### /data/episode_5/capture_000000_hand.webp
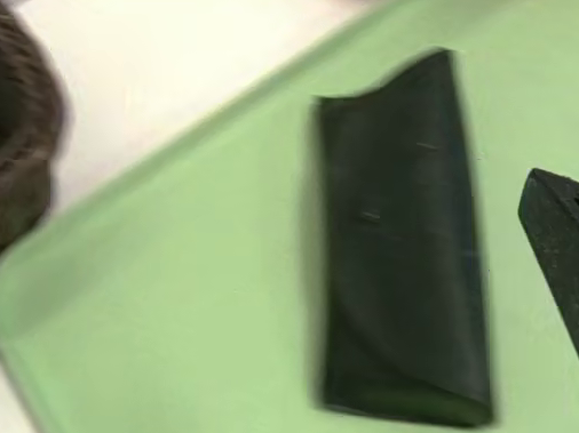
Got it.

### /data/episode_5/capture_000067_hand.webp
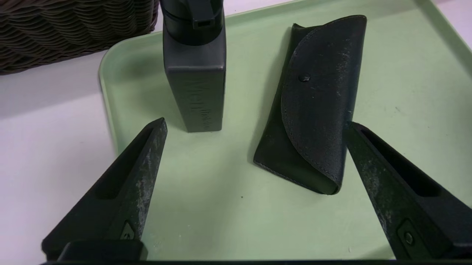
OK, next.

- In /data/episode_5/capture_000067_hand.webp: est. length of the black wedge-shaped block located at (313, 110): 15.2 centimeters.
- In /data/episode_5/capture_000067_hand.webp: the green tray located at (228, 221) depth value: 19.7 centimeters.
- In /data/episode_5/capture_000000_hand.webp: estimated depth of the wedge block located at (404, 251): 31.5 centimeters.
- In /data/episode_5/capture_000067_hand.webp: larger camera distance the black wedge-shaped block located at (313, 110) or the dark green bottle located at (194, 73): The black wedge-shaped block.
